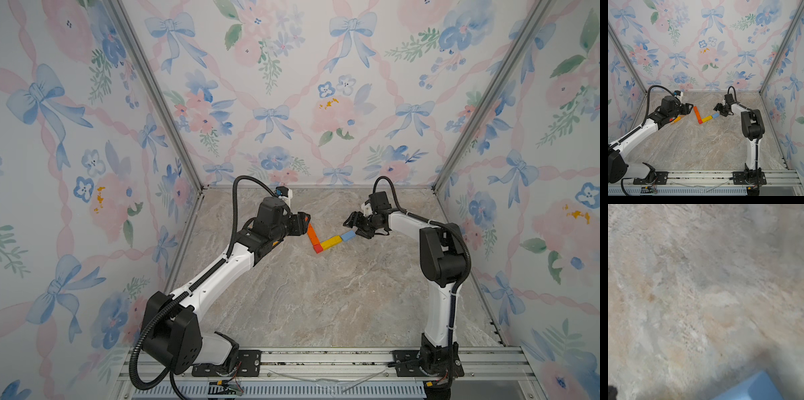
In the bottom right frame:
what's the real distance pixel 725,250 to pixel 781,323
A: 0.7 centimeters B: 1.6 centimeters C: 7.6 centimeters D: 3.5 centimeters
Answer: D
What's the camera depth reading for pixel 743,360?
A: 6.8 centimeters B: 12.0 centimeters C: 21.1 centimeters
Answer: B
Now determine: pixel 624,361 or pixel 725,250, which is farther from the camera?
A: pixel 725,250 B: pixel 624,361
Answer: B
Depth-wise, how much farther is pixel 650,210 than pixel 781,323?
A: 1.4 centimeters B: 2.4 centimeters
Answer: B
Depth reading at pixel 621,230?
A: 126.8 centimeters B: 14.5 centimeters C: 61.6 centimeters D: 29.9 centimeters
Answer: B
